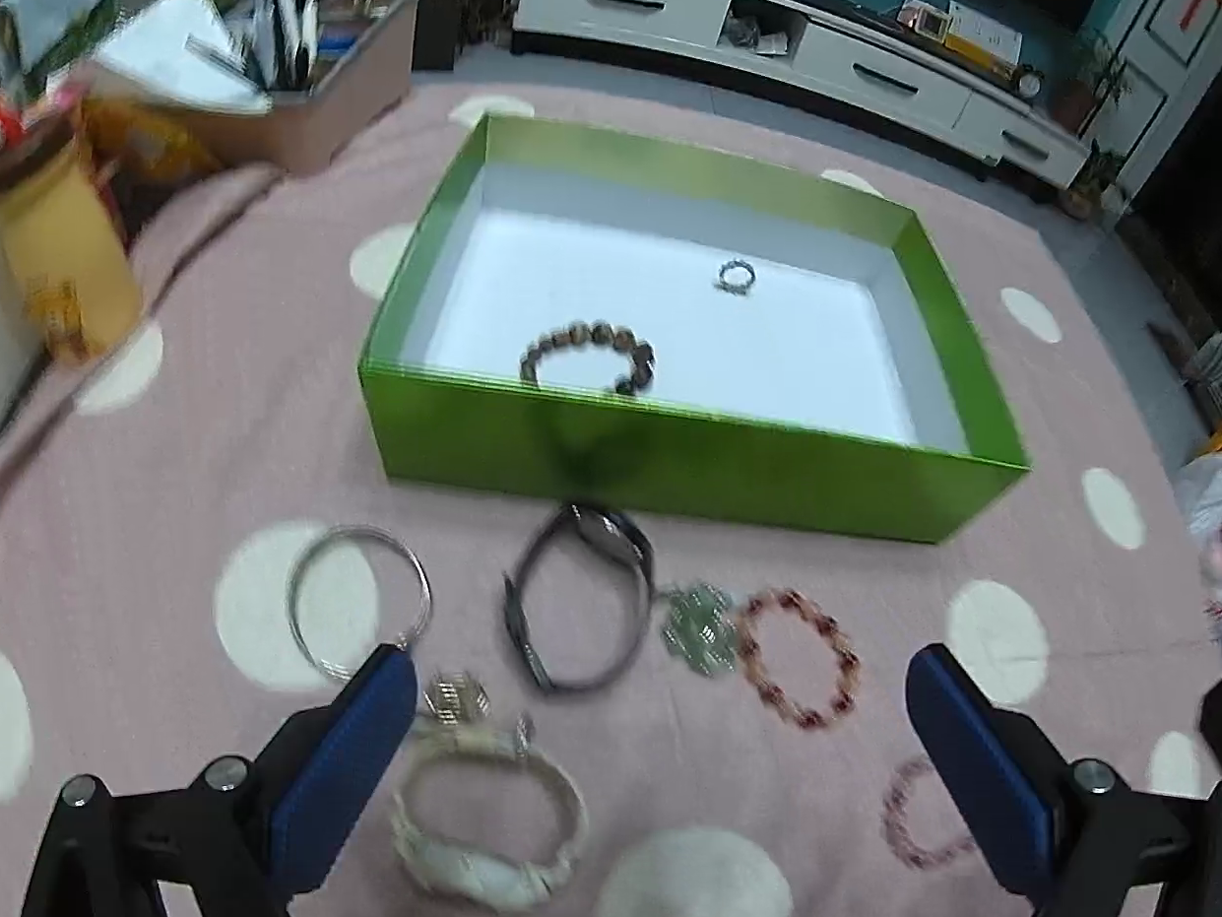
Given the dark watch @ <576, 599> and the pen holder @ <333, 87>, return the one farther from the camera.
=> pen holder
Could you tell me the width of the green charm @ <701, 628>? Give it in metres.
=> 0.031
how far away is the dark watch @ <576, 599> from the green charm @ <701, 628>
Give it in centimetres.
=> 5.1
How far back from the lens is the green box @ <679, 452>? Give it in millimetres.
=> 222
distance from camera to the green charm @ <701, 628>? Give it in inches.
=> 9.3
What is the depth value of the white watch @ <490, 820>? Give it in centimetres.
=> 18.3
